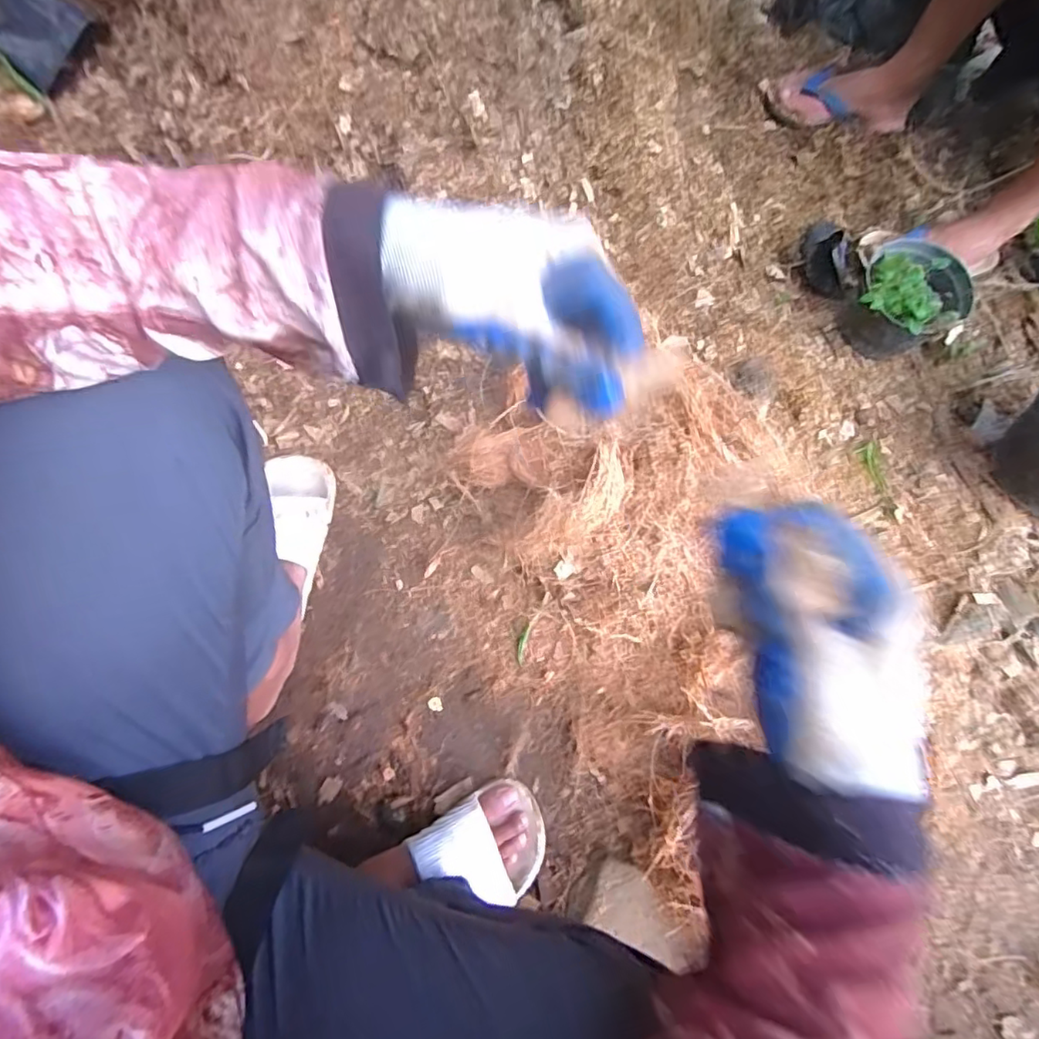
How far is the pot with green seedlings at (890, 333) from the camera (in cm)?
83.3
